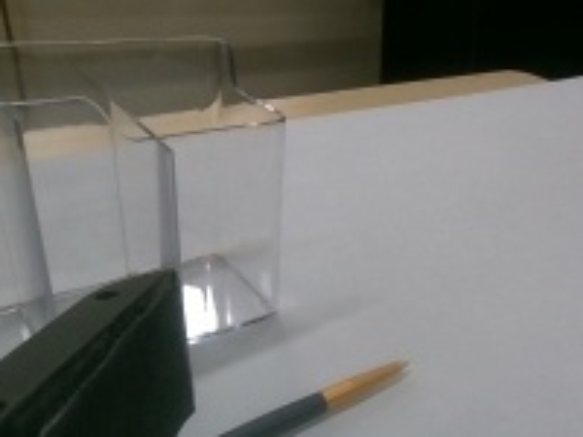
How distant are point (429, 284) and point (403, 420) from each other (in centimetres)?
9.3

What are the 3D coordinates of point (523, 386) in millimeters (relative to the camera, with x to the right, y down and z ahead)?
(90, 66, 233)

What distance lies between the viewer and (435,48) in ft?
5.242

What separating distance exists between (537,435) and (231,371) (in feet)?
0.375

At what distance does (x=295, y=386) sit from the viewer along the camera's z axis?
234 mm

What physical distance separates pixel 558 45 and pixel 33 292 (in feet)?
4.893

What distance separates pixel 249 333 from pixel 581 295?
0.527 feet

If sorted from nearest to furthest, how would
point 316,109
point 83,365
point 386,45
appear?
point 83,365 → point 316,109 → point 386,45

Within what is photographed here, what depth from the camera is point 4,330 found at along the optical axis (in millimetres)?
208

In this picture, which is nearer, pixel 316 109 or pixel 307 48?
pixel 316 109

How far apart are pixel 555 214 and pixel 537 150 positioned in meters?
0.112

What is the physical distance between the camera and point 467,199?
0.380 metres

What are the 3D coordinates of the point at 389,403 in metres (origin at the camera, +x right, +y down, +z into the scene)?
(0.036, 0.068, 0.225)

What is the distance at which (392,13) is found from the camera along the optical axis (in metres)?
1.503

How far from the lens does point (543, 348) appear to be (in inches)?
9.99

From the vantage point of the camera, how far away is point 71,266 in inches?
8.32

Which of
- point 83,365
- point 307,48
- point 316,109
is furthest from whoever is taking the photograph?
point 307,48

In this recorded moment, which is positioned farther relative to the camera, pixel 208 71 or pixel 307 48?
pixel 307 48

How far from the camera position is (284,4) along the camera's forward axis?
5.943 feet

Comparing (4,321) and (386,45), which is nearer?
(4,321)

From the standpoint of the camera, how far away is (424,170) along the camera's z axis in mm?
416

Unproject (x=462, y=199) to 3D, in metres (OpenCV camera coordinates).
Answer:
(0.105, -0.012, 0.379)

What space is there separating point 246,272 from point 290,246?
0.074 meters
